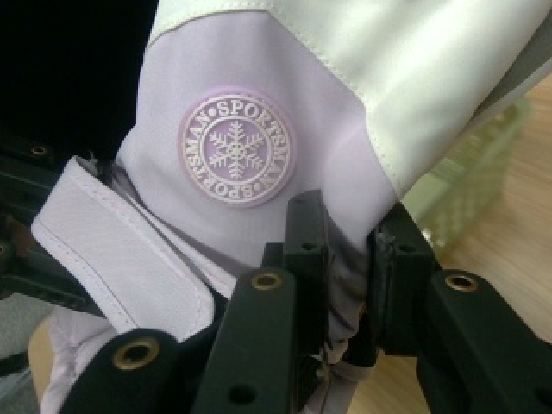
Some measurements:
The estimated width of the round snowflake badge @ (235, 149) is 2.7cm.
